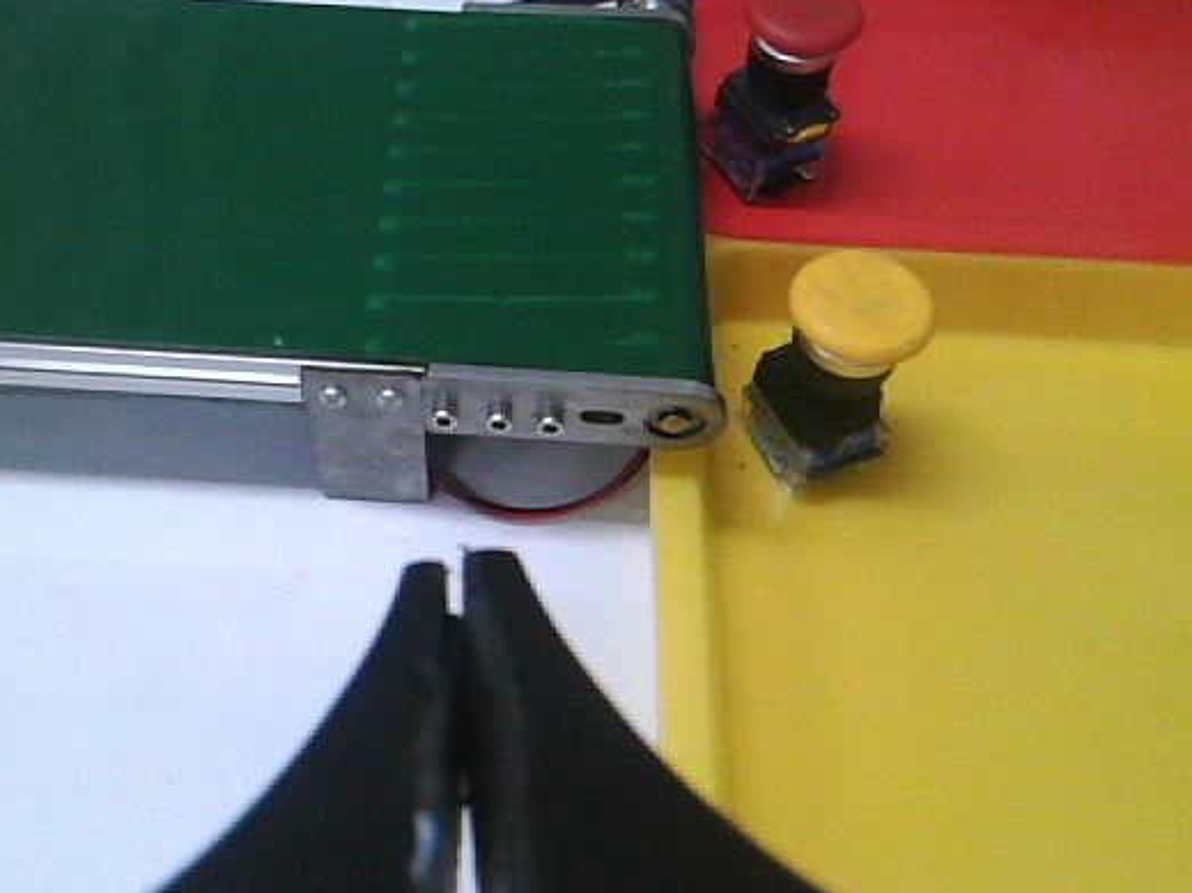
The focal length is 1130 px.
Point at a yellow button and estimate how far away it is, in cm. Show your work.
Location: (862, 311)
Opposite edges: (791, 313), (931, 313)
Apparent size = 931 − 791 = 140 px
Actual size ≈ 3.6 cm
Depth = focal length × actual size ÷ apparent size = 1130 × 3.6 ÷ 140 = 29.1 cm
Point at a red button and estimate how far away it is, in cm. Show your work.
Location: (802, 12)
Opposite edges: (747, 14), (862, 14)
Apparent size = 862 − 747 = 115 px
Actual size ≈ 3.7 cm
Depth = focal length × actual size ÷ apparent size = 1130 × 3.7 ÷ 115 = 36.4 cm
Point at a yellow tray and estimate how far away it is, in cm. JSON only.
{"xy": [929, 650], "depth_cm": 32.6}
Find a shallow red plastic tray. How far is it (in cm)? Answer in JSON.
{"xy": [1011, 88], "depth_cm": 46.1}
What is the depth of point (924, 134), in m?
0.447
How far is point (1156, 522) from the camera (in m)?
0.349
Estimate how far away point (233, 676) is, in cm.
32.4
